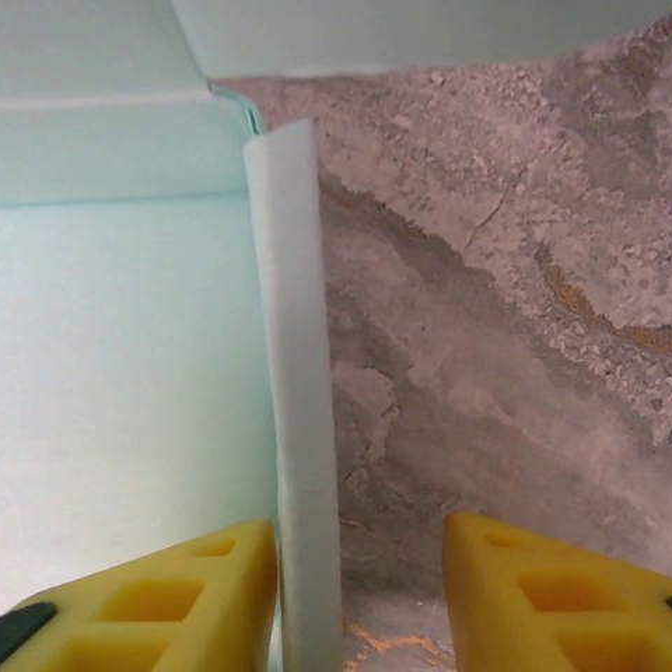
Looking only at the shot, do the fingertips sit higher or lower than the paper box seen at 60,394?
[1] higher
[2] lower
2
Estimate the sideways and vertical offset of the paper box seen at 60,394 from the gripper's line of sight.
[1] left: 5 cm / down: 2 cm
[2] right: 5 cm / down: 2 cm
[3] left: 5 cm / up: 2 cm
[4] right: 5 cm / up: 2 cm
3
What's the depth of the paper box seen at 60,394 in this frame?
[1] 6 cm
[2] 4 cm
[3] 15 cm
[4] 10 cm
4
